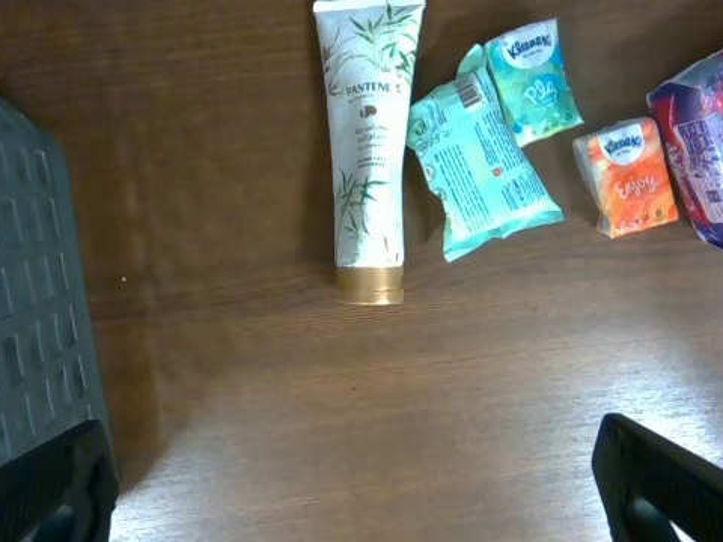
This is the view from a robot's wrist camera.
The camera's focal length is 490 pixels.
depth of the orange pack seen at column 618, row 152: 33.7 cm
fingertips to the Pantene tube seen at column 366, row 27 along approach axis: 29.7 cm
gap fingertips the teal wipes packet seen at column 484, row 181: 26.5 cm
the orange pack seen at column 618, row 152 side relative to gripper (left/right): right
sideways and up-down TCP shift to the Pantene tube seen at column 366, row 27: right by 0.7 cm; up by 7.5 cm
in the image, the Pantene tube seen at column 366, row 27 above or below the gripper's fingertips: above
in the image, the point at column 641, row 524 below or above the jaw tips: below
